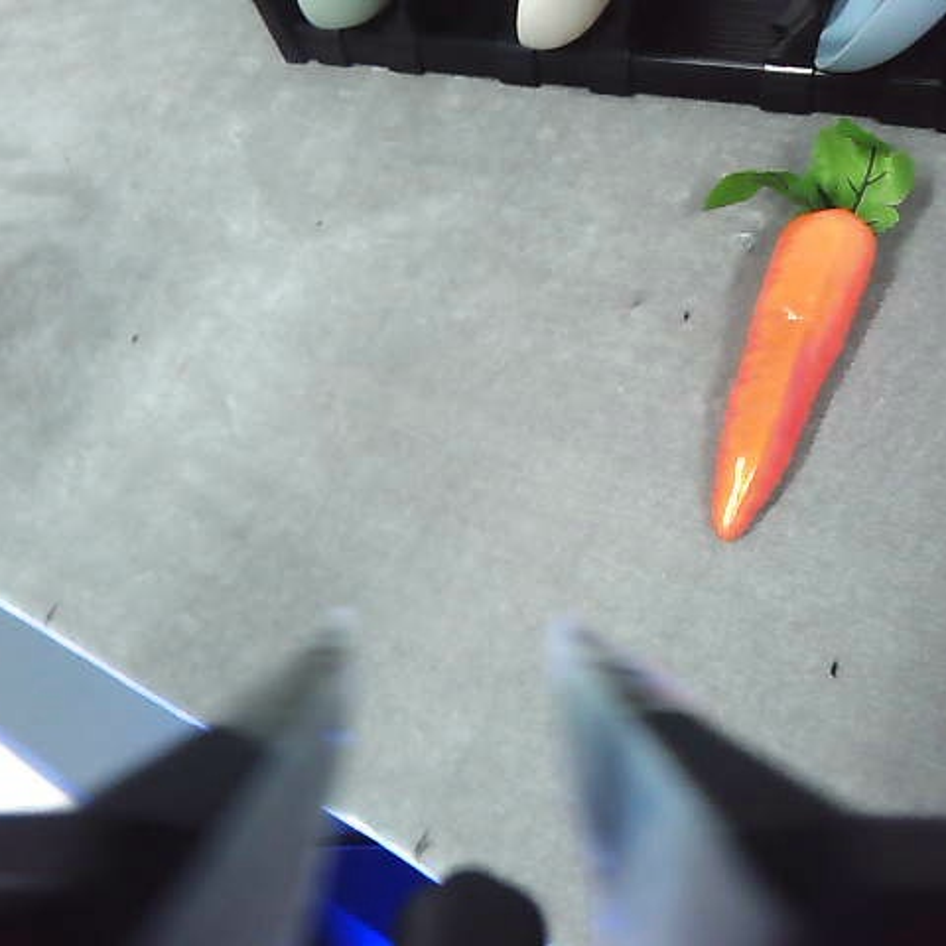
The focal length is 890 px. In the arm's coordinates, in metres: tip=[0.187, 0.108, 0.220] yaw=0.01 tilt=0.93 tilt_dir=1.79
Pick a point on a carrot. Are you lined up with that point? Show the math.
Carrot: at (856, 182)
Spot straight below the gripper: (608, 848)
Offset right in the image ≈ 0.126 m
Offset up in the image ≈ 0.249 m
Image right, in the arm's axes = (cos(yaw), sin(yaw)) = (cos(0.01), sin(0.01)) = (1.000, 0.010)
Image up, in the arm's axes = (-sin(yaw), cos(yaw)) = (-0.010, 1.000)
Move = offset right × image right + offset up × image up = 0.126 × (1.000, 0.010) + 0.249 × (-0.010, 1.000) = (0.124, 0.250) m
Target = tip + move = (0.187, 0.108) + (0.124, 0.250) = (0.311, 0.358) m
Length of the move = √(0.124² + 0.250²) = 0.279 m
Lined up (within 0.02 m)? 0.279 ≥ 0.02, so no
